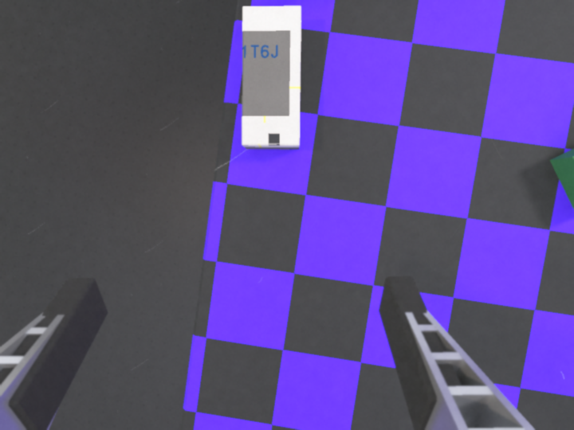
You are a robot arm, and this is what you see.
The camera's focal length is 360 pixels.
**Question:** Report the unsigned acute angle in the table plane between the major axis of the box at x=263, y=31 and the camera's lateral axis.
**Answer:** approximately 89 deg

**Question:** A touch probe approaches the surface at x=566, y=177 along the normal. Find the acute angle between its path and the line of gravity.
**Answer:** approximately 90 deg

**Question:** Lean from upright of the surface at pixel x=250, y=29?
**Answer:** approximately 90 deg

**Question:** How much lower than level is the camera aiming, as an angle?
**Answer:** approximately 86 deg

